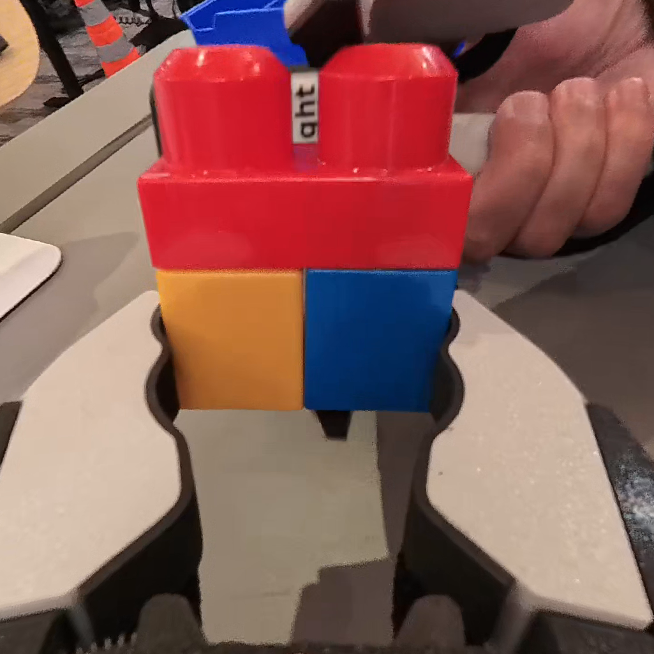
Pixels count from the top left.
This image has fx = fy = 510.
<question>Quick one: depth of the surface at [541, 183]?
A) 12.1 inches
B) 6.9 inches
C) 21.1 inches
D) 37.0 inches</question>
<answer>B</answer>
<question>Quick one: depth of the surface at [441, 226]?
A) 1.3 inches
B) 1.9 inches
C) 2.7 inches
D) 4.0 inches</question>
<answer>D</answer>
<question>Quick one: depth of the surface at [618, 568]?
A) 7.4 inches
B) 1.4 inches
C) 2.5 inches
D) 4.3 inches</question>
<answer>C</answer>
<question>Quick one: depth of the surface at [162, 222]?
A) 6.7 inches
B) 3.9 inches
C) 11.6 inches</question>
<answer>B</answer>
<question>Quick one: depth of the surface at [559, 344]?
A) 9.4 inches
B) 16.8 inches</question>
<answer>A</answer>
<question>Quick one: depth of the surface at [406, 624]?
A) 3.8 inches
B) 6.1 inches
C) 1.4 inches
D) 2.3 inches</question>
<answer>D</answer>
